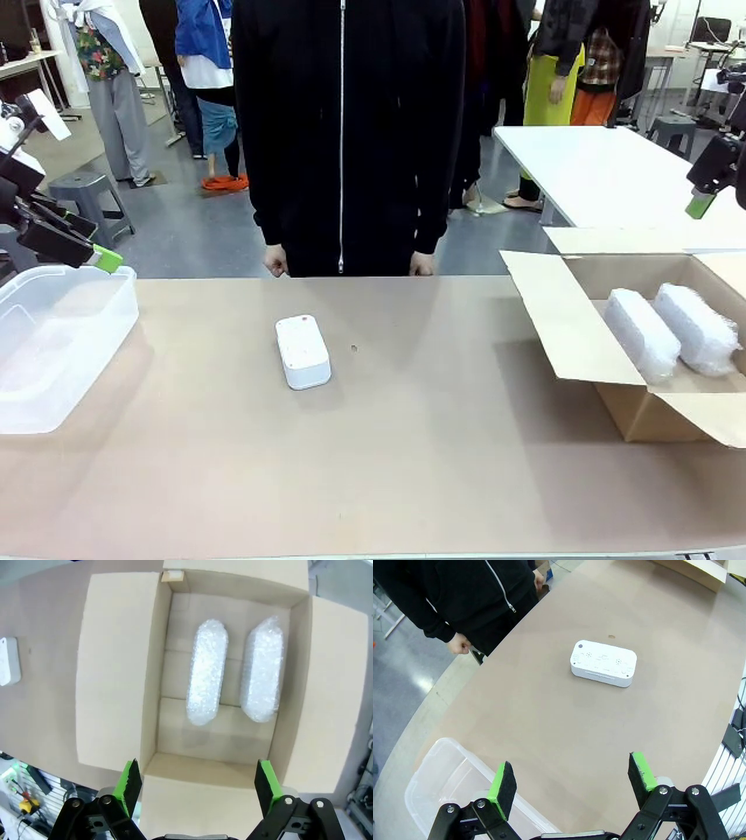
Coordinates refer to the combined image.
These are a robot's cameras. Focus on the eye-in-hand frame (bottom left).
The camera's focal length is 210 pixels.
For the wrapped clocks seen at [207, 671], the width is 5.5 cm.
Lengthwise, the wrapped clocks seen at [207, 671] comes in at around 18.1 cm.
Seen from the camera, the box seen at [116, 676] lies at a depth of 32.0 cm.
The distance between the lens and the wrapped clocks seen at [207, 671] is 33.5 cm.
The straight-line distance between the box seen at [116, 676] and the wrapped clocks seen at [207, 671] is 14.4 cm.
